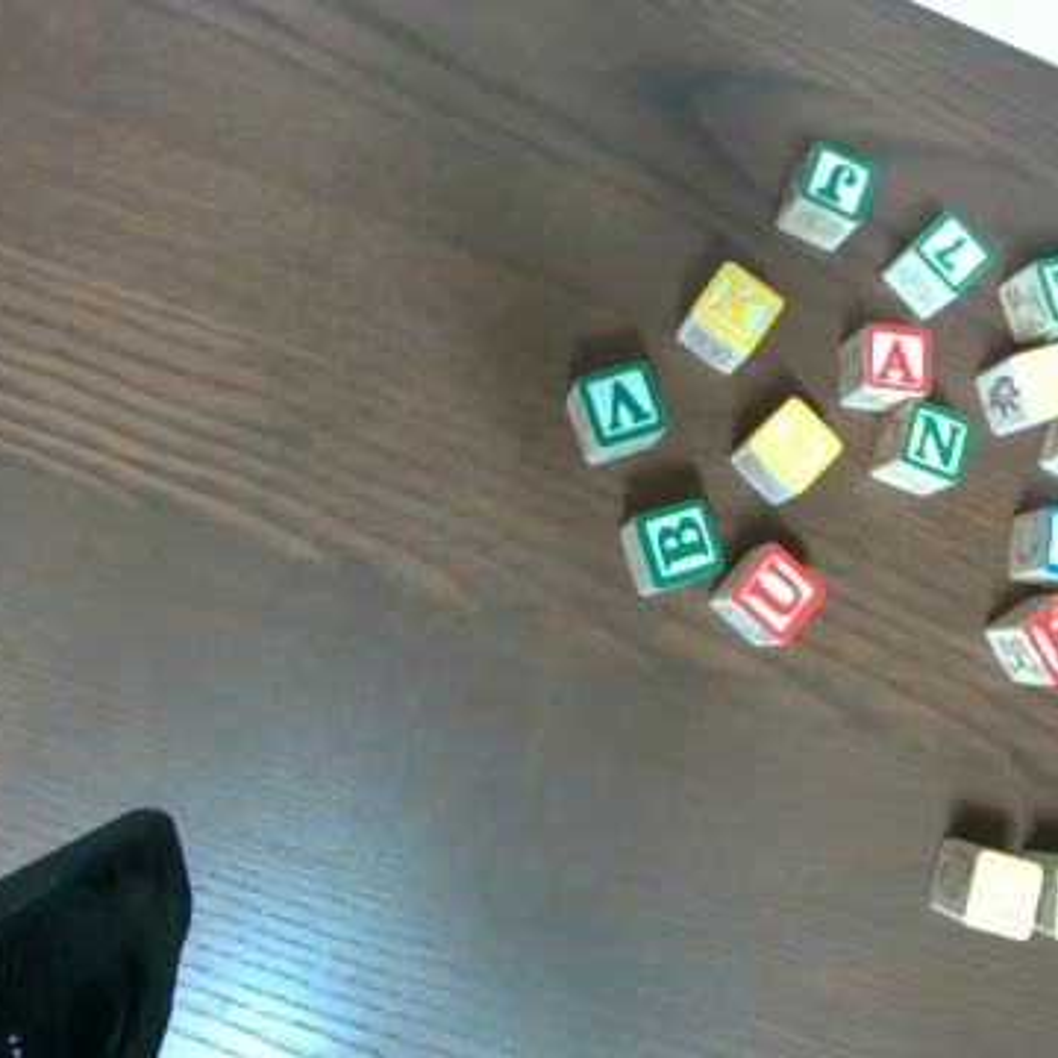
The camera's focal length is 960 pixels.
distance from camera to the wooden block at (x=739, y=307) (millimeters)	395
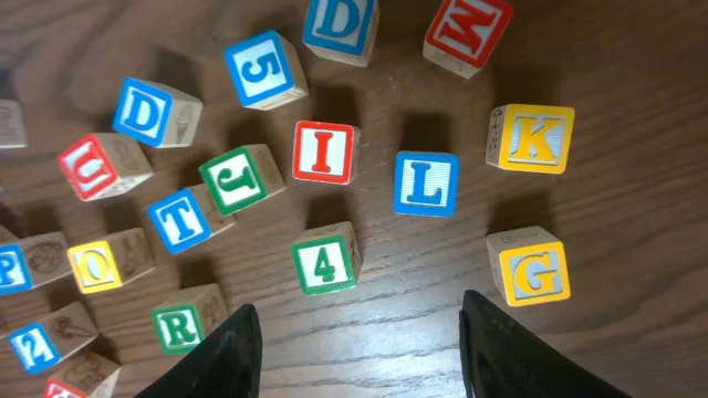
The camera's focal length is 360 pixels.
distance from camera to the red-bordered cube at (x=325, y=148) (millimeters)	180
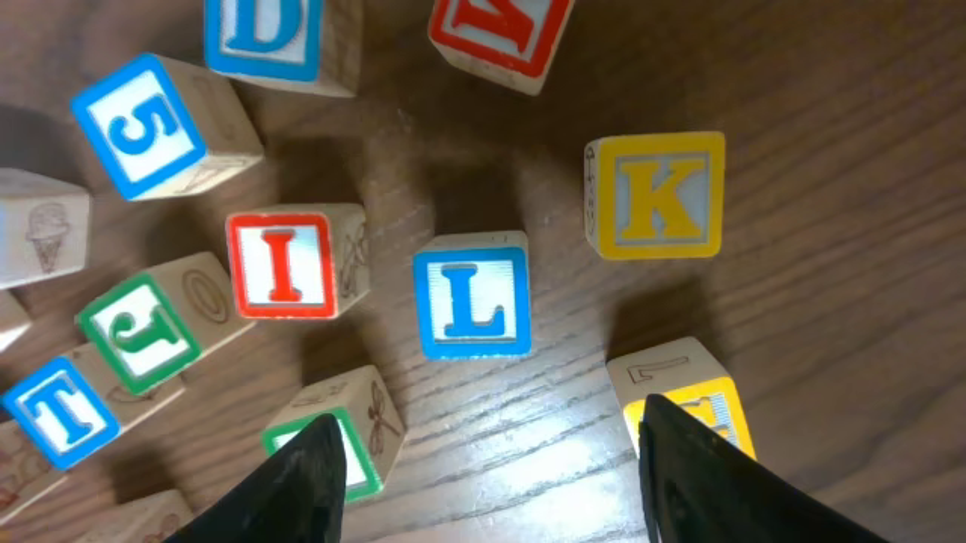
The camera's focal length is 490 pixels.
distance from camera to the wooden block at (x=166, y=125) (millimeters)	129
